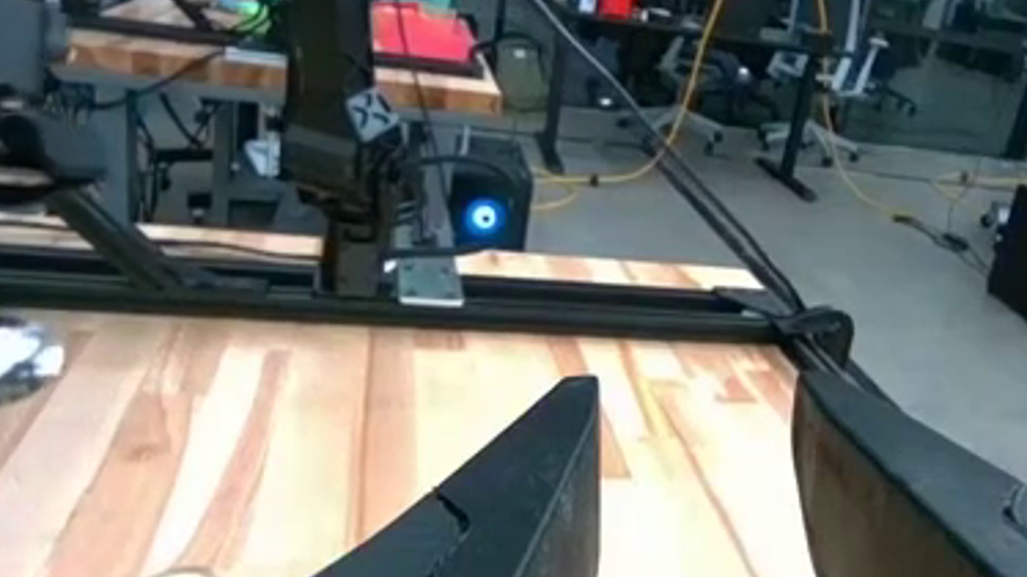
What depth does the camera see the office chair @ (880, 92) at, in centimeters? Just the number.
533.7
